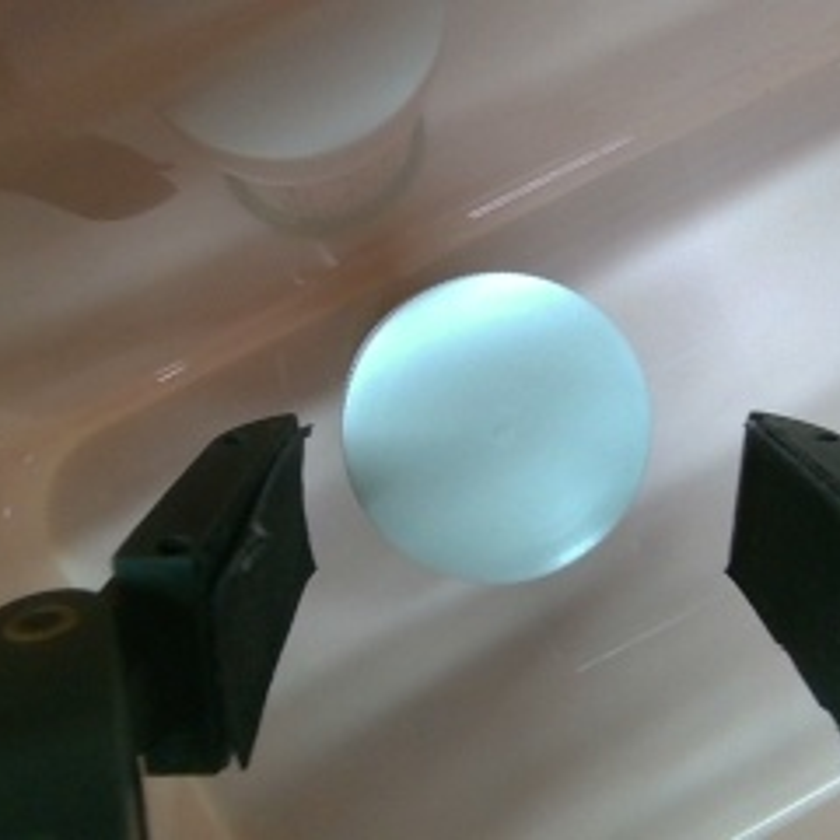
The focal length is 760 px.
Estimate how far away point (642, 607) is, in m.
0.161
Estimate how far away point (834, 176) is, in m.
0.156
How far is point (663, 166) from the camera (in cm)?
15.2
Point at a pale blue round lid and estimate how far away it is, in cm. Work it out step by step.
Position in the image: (498, 425)
Edges: (498, 274), (498, 582)
Size in pixels = 582 - 274 = 308 px
Physical size ≈ 4.0 cm
Distance = focal length · physical size / size in pixels = 760 · 4.0 / 308 = 9.9 cm
